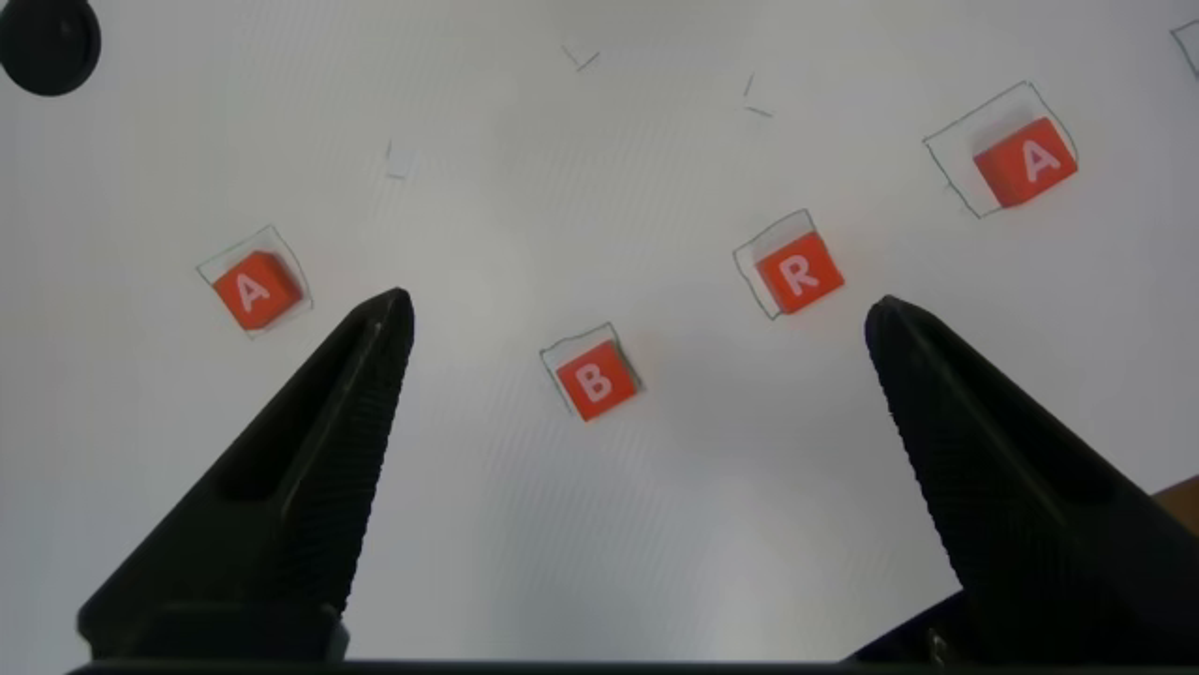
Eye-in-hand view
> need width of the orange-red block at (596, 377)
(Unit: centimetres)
3.2 centimetres
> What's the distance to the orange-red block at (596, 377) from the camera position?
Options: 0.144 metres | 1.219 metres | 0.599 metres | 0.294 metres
0.294 metres
